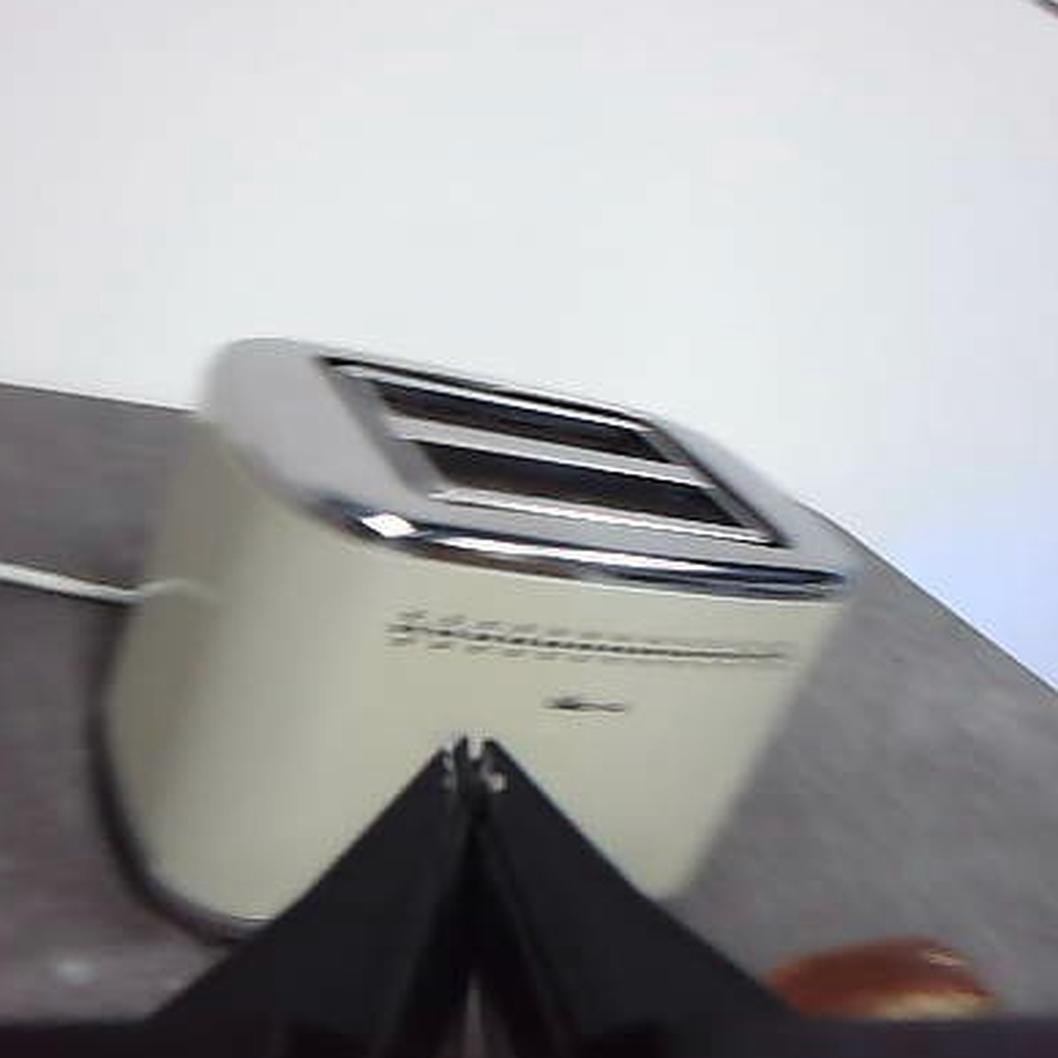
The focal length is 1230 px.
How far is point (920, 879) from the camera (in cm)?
64.8
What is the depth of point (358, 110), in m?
0.81
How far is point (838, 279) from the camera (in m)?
1.05
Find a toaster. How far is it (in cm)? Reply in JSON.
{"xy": [424, 557], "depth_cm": 36.8}
